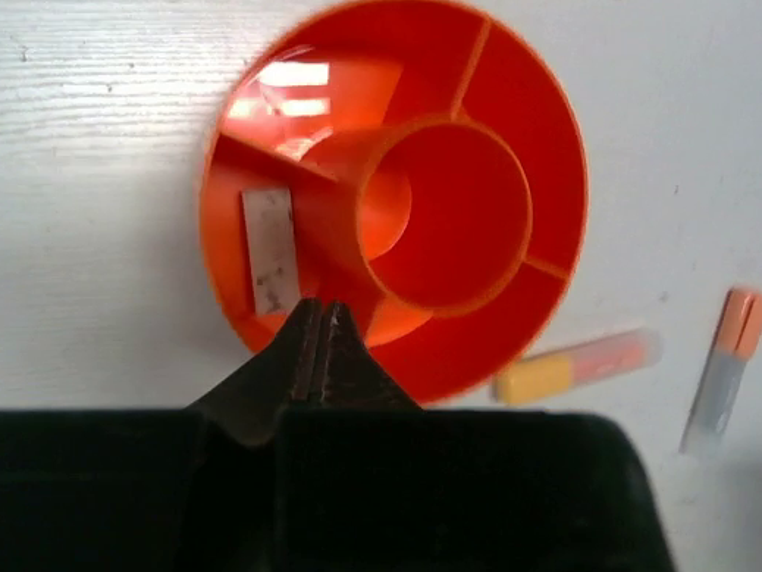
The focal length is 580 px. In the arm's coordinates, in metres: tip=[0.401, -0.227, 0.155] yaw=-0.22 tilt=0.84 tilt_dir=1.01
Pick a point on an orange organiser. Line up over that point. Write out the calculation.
Orange organiser: at (417, 133)
Going straight down, the gripper lands at: (250, 265)
Error right in the picture: about 0.041 m
Error up in the picture: about 0.050 m
Picture right, in the arm's axes = (cos(yaw), sin(yaw)) = (cos(-0.22), sin(-0.22)) = (0.976, -0.218)
Picture up, in the arm's axes = (-sin(yaw), cos(yaw)) = (0.218, 0.976)
Move = error right * picture right + error up * picture up = 0.041 * (0.976, -0.218) + 0.050 * (0.218, 0.976) = (0.051, 0.040) m
Goal = tip + move = (0.401, -0.227) + (0.051, 0.040) = (0.452, -0.187) m
Length of the move = sqrt(0.051^2 + 0.040^2) = 0.065 m
Lined up already (within 0.02 m)? 0.065 >= 0.02, so no
